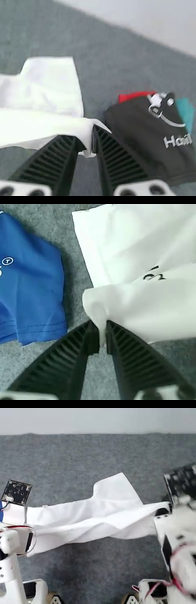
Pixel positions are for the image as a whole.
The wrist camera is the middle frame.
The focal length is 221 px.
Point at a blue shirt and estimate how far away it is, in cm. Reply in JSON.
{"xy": [2, 294], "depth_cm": 23.5}
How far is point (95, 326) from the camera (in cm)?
12.7
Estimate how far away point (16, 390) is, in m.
0.08
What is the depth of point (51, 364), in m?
0.09
